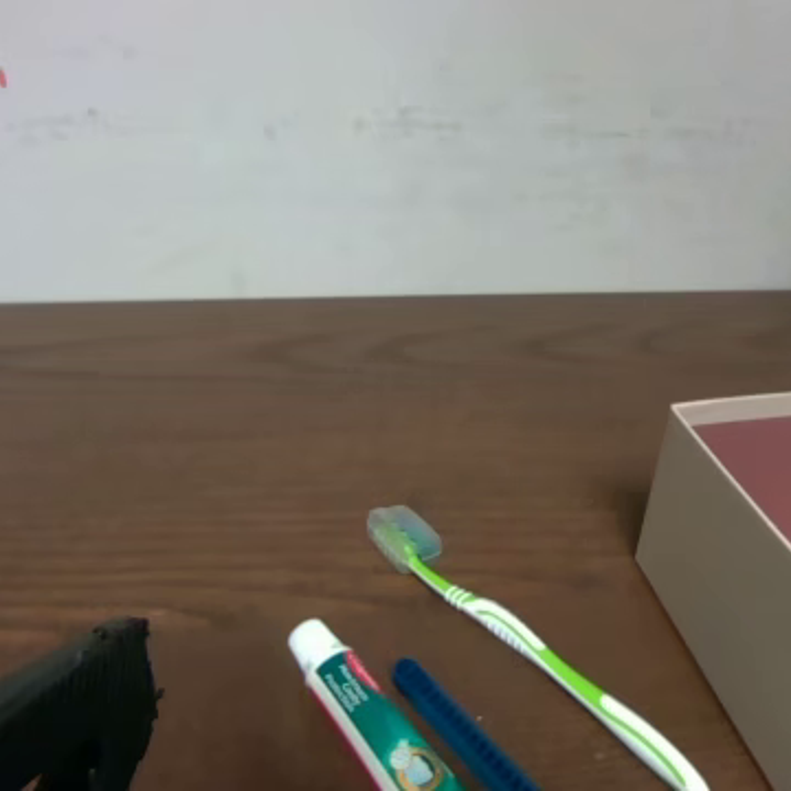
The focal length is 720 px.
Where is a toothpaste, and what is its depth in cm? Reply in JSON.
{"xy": [398, 750], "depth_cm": 24.1}
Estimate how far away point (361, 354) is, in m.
0.526
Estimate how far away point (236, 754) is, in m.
0.256
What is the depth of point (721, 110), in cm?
58.5
